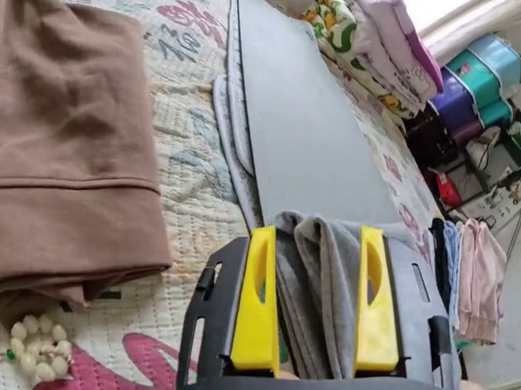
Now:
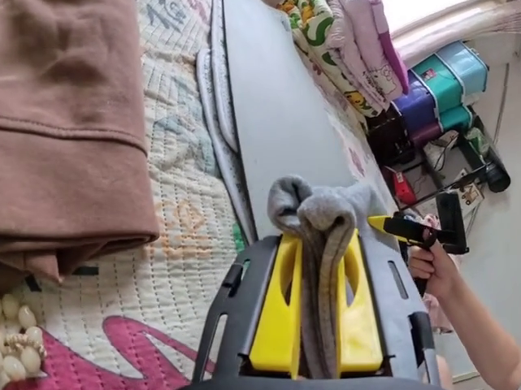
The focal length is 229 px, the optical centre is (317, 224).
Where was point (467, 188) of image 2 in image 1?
[514, 186]
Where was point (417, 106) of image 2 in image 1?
[455, 104]
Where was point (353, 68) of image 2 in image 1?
[383, 71]
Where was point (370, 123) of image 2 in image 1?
[408, 124]
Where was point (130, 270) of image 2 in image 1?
[149, 294]
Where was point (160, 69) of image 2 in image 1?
[175, 104]
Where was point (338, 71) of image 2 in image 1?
[369, 76]
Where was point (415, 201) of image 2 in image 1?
[461, 203]
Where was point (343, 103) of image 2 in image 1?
[378, 107]
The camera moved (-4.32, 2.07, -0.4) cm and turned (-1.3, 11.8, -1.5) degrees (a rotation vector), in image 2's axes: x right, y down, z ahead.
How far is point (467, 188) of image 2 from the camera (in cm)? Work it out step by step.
In image 1: (514, 186)
Lens distortion: too large to triangulate
Depth by eye: about 231.3 cm
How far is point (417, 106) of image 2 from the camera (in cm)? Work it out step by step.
In image 1: (455, 104)
Lens distortion: too large to triangulate
Depth by eye: about 197.2 cm
